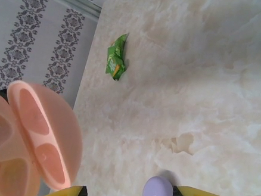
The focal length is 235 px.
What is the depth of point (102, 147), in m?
0.493
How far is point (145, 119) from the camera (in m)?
0.387
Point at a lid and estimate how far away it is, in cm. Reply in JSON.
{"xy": [48, 136], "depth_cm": 8.8}
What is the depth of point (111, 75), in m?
0.514
